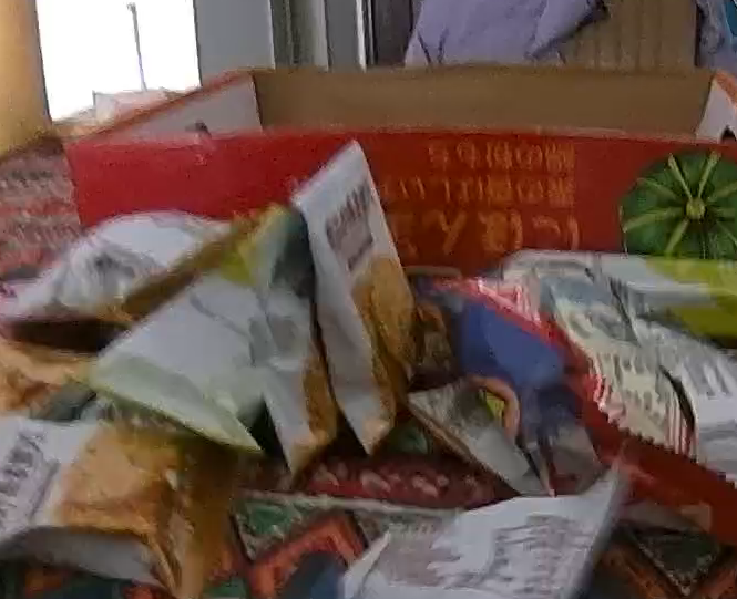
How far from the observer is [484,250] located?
0.35 meters

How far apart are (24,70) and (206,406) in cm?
68.2

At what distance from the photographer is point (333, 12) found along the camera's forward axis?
14.356 feet

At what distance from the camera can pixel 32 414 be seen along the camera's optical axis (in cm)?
24.7

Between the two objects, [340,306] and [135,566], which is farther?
[340,306]

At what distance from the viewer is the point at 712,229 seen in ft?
1.04

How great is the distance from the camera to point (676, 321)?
292mm

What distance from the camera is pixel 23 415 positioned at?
0.806ft

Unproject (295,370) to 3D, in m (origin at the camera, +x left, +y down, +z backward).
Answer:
(0.020, 0.020, -0.230)

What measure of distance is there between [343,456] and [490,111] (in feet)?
1.19

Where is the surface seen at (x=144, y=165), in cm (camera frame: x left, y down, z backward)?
(10.5, -6.3, -37.2)

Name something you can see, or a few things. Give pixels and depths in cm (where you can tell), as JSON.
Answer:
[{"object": "crumpled white packet", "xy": [474, 597]}, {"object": "box", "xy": [231, 171], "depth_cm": 36.2}]

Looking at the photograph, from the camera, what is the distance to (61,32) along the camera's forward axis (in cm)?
292.4

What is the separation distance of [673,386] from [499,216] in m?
0.17

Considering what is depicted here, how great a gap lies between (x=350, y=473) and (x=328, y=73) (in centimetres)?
39.5

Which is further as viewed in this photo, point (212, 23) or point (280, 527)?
point (212, 23)

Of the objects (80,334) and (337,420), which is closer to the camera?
(337,420)

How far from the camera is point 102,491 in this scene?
0.21 meters
